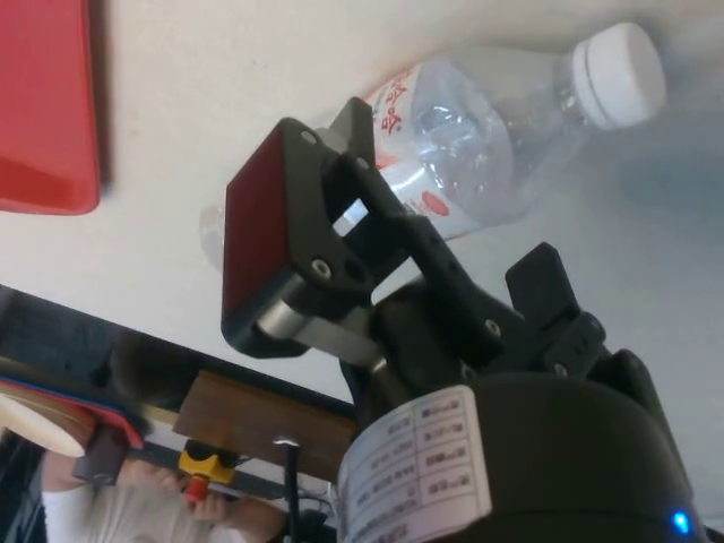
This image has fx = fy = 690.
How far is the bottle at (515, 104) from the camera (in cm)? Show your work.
Physical size: about 5.3 cm
Edge pixels: (500, 49), (540, 189)
Apparent size = sqrt((540 - 500)^2 + (189 - 49)^2) = 146 px
Depth = focal length * physical size / apparent size = 690 * 5.3 / 146 = 25.0 cm
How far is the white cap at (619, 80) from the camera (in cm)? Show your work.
Physical size: about 3.1 cm
Edge pixels: (603, 31), (634, 124)
Apparent size = sqrt((634 - 603)^2 + (124 - 31)^2) = 98 px
Depth = focal length * physical size / apparent size = 690 * 3.1 / 98 = 21.8 cm
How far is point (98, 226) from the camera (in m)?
0.484
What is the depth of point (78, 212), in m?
0.428
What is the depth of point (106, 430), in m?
1.296
